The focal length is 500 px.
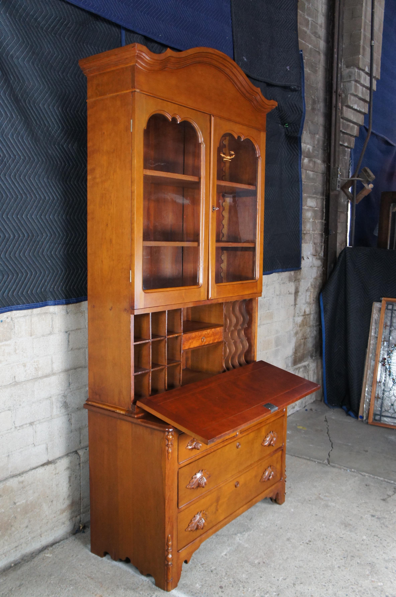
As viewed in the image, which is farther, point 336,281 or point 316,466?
point 336,281

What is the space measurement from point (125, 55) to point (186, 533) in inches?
79.1

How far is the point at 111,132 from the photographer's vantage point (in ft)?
6.81

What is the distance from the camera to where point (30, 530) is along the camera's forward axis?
2348mm

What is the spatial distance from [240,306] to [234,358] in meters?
0.30

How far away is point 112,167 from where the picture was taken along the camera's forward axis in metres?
2.08

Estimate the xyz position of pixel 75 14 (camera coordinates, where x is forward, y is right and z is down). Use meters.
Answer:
(2.30, -0.56, -1.30)

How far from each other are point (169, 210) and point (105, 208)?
0.29 meters

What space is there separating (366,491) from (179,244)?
197 cm

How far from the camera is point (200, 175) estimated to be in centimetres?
232

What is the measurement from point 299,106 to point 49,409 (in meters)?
3.02

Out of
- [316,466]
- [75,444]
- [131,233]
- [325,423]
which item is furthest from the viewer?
[325,423]

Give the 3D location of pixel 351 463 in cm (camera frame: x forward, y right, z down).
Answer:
(346, 105, 113)

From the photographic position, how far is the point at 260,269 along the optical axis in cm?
280

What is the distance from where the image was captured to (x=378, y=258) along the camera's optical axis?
431 centimetres

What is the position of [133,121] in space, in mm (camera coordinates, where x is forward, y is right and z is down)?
(1993, -256, -700)

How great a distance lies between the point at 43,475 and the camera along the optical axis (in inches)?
94.4

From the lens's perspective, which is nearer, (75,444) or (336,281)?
(75,444)

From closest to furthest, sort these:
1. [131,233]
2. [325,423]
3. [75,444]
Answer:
[131,233] → [75,444] → [325,423]

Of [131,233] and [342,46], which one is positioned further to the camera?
[342,46]

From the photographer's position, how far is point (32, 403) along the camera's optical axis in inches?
92.4

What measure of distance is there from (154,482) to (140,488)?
10cm

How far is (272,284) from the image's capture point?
4.04 metres
